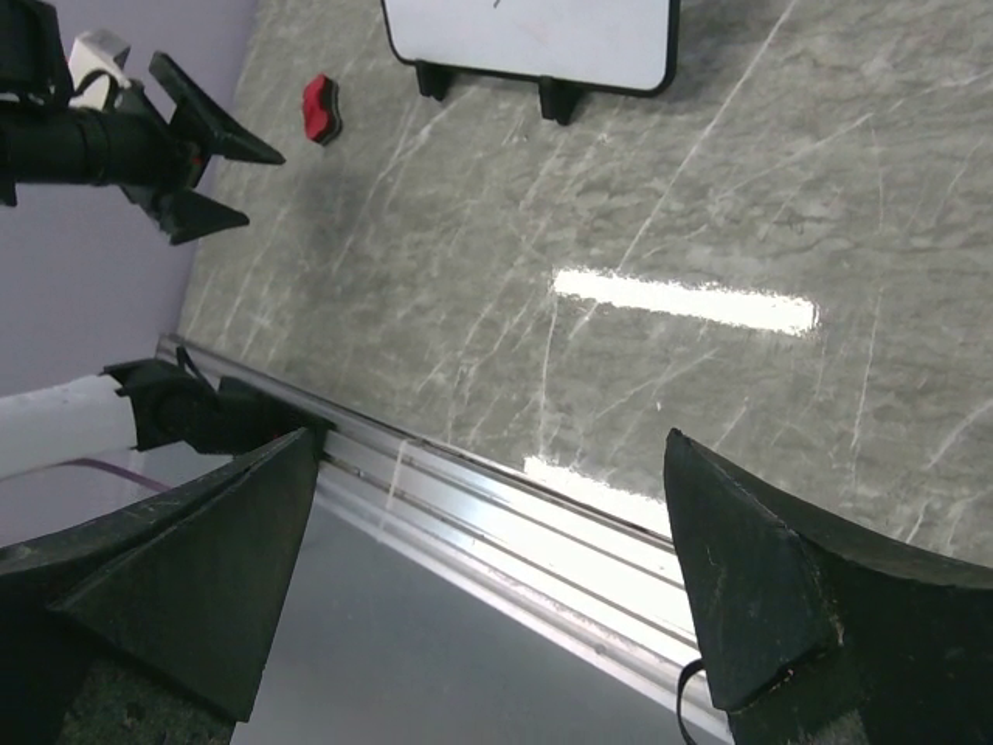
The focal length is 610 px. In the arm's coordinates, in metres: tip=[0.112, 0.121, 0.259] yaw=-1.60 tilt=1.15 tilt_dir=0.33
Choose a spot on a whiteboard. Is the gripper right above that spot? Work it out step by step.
Whiteboard: at (598, 42)
Spot straight below the gripper: (775, 454)
Offset right in the image ≈ -0.086 m
Offset up in the image ≈ 0.275 m
Image right, in the arm's axes = (cos(yaw), sin(yaw)) = (cos(-1.60), sin(-1.60)) = (-0.029, -1.000)
Image up, in the arm's axes = (-sin(yaw), cos(yaw)) = (1.000, -0.029)
Move = offset right · image right + offset up · image up = -0.086 · (-0.029, -1.000) + 0.275 · (1.000, -0.029) = (0.277, 0.078) m
Target = tip + move = (0.112, 0.121) + (0.277, 0.078) = (0.389, 0.199) m
Length of the move = √(0.277² + 0.078²) = 0.288 m
Lined up (within 0.02 m)? 0.288 ≥ 0.02, so no
